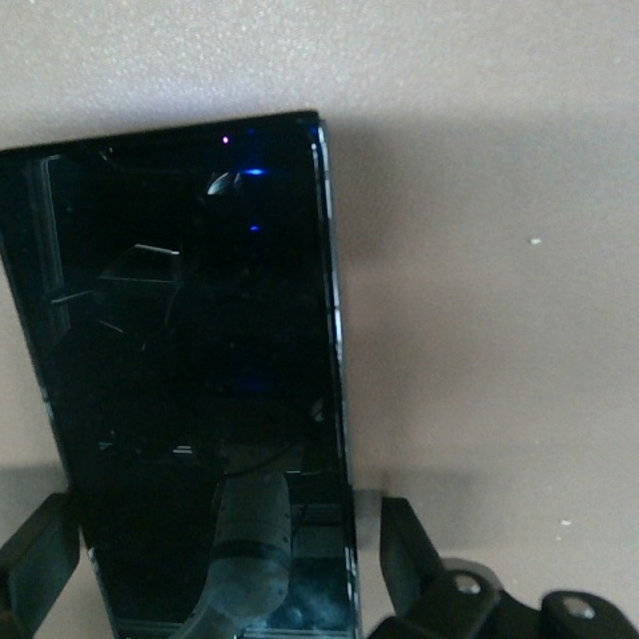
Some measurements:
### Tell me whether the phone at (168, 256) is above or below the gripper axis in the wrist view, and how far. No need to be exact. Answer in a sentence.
Jog 8 centimetres up.

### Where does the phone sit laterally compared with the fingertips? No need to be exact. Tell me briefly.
1 centimetre left.

